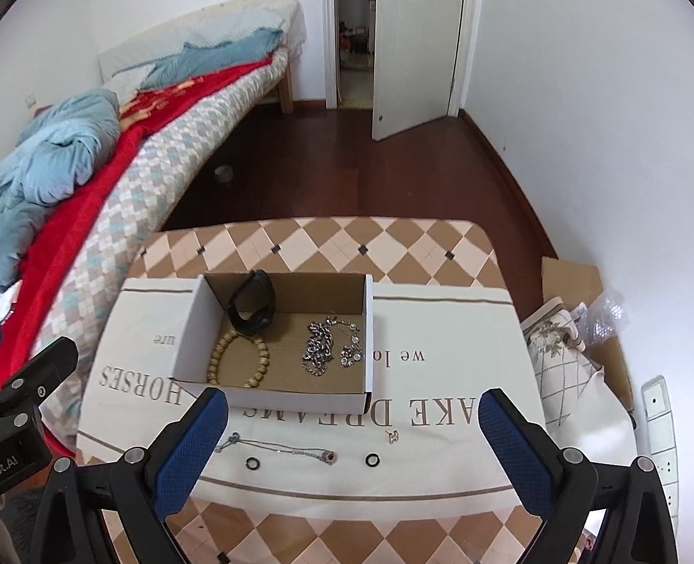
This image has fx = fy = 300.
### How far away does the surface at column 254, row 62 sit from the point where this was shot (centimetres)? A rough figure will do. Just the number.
118

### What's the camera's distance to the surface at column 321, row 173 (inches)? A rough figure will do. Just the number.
53

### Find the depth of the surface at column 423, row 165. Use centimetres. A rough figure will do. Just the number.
140

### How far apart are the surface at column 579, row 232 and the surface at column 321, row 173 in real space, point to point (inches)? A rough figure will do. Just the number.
43

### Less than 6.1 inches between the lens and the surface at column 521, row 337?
No.

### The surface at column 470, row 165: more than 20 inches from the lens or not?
Yes.

